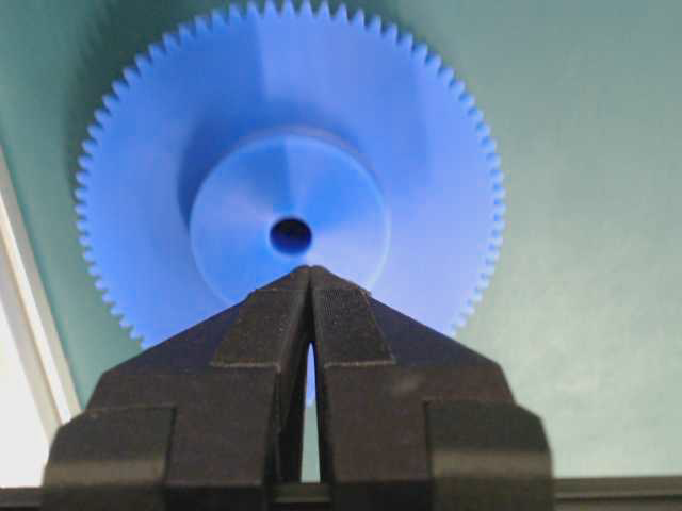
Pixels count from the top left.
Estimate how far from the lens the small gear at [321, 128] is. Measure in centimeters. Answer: 19.8 centimeters or so.
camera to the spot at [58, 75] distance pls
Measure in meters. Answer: 0.199 meters or so.
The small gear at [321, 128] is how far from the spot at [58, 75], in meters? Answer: Estimated: 0.079 meters.
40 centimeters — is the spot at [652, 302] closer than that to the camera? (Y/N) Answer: Y
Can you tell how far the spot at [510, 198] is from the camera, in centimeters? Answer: Roughly 21.5 centimeters from the viewpoint.
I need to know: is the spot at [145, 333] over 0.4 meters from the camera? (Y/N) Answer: N
